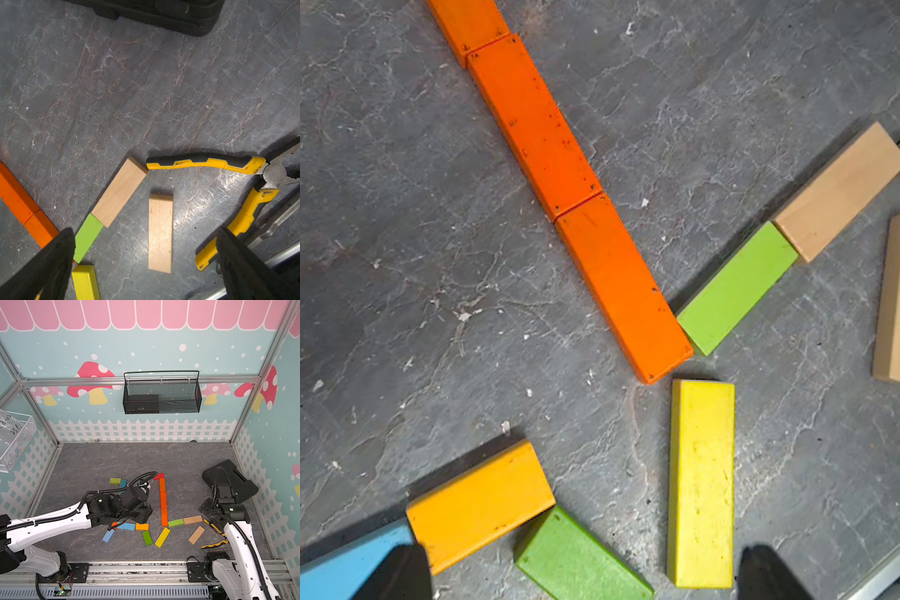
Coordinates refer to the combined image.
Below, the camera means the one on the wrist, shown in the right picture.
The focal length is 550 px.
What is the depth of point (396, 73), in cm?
28.0
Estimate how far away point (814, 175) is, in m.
0.31
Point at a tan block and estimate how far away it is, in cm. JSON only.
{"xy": [840, 189], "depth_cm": 30.6}
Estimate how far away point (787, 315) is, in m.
0.30
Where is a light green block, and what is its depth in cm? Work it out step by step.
Pixel: (736, 286)
Endpoints: (688, 338), (785, 238)
Apparent size = sqrt((785 - 688)^2 + (338 - 238)^2) = 139 px
Physical size ≈ 7.5 cm
Depth = focal length * physical size / apparent size = 550 * 7.5 / 139 = 29.7 cm
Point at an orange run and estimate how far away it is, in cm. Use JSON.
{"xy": [535, 129], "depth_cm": 27.5}
